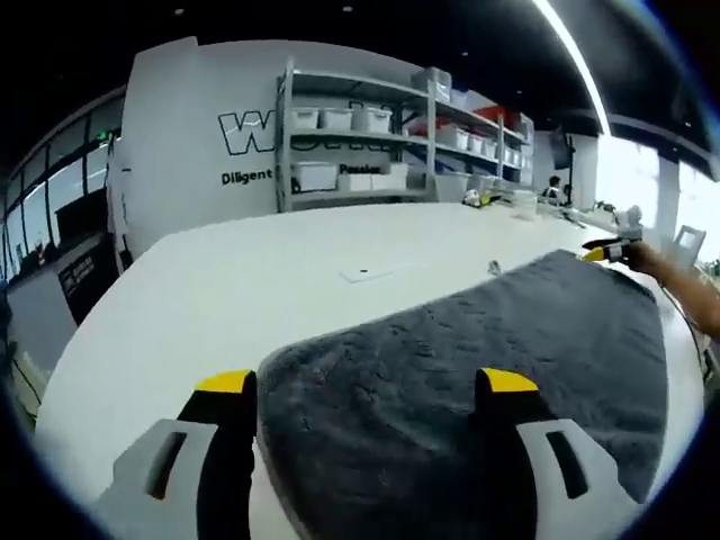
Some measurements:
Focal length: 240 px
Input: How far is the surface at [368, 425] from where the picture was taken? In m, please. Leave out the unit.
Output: 0.12
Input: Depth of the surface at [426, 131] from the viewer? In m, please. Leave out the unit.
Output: 2.81
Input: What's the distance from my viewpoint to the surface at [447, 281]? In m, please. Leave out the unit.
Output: 0.32
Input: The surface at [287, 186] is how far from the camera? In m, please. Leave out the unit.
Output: 1.80
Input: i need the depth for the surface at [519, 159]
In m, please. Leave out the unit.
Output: 3.25
